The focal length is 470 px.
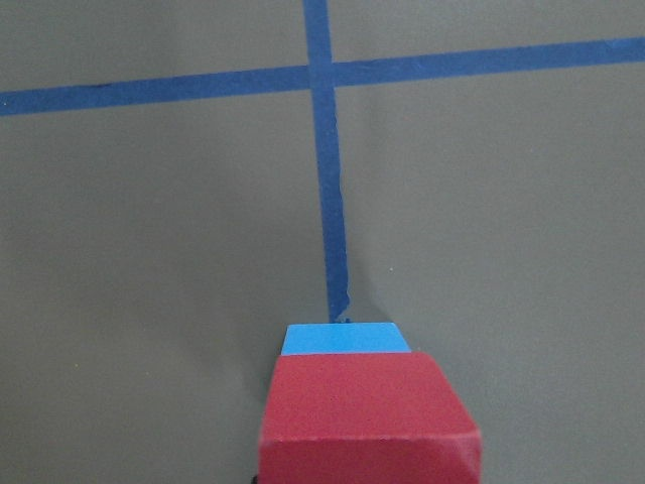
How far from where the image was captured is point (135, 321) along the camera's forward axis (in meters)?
0.210

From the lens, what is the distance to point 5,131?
0.201 metres

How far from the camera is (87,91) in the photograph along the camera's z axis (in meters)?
0.199

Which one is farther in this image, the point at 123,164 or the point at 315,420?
the point at 123,164

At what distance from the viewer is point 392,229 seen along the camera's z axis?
205mm

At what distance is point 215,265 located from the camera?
0.207 m

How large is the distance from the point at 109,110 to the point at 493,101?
164 millimetres

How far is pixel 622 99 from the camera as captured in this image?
0.199 meters

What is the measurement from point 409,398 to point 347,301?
0.085 meters

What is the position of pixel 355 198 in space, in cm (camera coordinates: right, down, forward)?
(1.4, -2.0, 20.4)

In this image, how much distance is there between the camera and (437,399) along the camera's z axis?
0.125 m

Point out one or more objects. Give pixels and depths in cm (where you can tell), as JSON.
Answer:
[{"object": "blue block", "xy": [346, 339]}, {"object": "red block", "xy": [367, 419], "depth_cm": 11.5}]

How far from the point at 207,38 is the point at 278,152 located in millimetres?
56

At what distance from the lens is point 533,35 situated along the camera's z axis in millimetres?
196

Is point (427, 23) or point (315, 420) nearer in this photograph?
point (315, 420)

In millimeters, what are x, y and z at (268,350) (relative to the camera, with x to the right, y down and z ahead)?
(-24, 48, 211)

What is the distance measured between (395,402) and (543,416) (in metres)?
0.128
